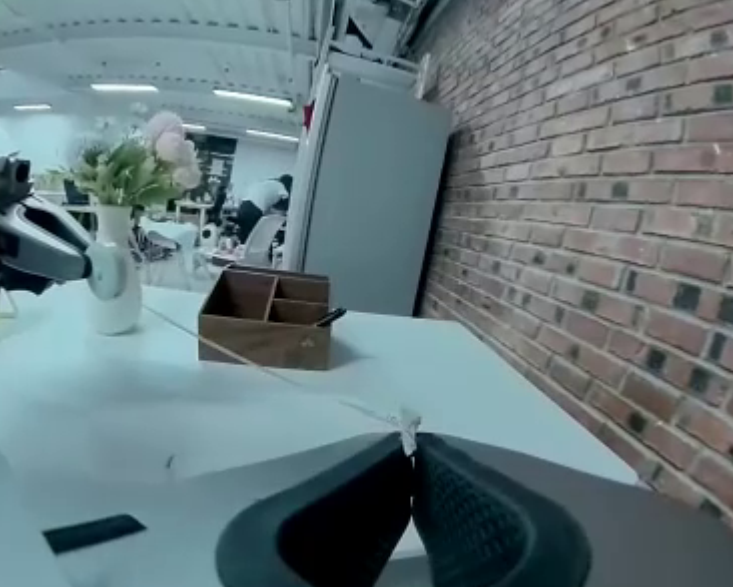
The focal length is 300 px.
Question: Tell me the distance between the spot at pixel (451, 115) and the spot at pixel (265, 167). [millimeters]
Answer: 3718 millimeters

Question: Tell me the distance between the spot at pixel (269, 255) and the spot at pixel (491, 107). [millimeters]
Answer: 1906 millimeters

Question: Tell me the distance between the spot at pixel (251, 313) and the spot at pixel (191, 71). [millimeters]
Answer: 5259 millimeters

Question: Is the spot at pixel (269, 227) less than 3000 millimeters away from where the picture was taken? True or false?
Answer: true

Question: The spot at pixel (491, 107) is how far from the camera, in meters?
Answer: 0.953 meters

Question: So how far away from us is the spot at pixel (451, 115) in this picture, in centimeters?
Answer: 112.7 centimeters

